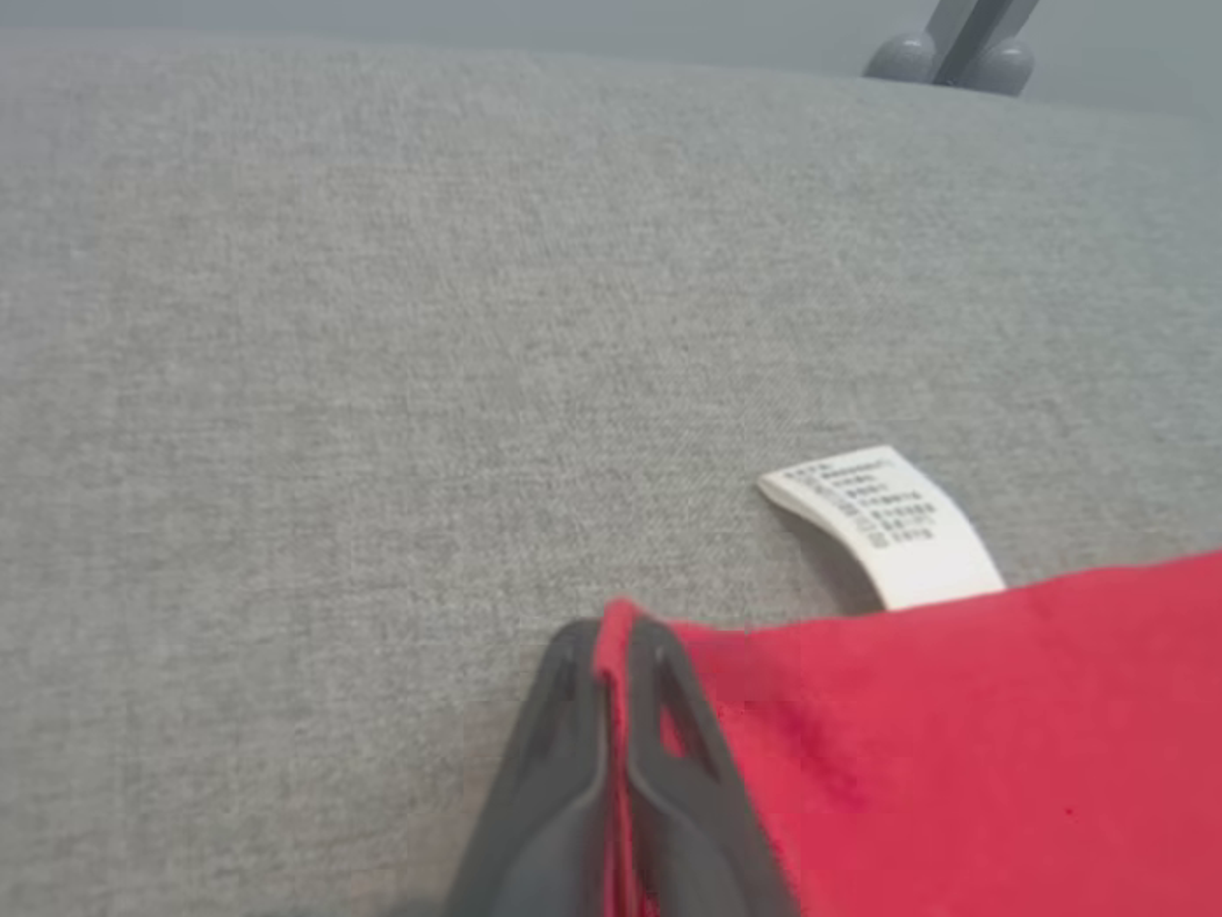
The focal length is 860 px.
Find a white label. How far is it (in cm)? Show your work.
Location: (887, 524)
Opposite edges: (817, 459), (967, 598)
Size in pixels = sqrt((967 - 817)^2 + (598 - 459)^2) = 205 px
Actual size ≈ 3.1 cm
Depth = focal length * actual size / size in pixels = 860 * 3.1 / 205 = 13.0 cm
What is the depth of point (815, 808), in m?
0.105
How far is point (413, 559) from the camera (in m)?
0.113
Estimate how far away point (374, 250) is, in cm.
14.3
